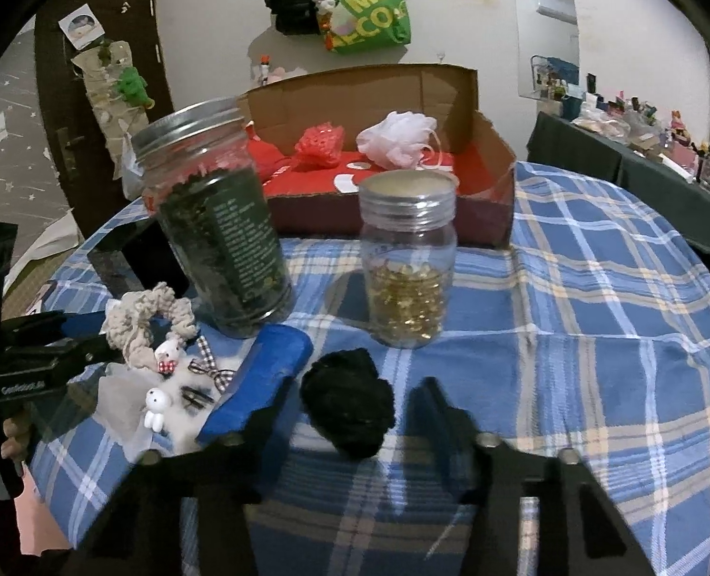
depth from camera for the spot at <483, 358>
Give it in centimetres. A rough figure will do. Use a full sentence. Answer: From the viewpoint of this photo, the spot at <483, 358> is 13 cm away.
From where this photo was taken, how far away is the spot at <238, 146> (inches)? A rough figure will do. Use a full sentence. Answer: The spot at <238, 146> appears at a camera distance of 4 in.
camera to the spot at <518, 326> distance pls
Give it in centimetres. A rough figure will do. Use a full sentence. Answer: From where the picture was taken, the spot at <518, 326> is about 14 cm away.
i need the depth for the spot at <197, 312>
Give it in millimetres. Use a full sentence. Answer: In this image, the depth of the spot at <197, 312> is roughly 184 mm.
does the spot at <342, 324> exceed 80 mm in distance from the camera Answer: Yes.
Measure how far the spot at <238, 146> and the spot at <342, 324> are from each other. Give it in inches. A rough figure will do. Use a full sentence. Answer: The vector from the spot at <238, 146> to the spot at <342, 324> has a length of 4 in.
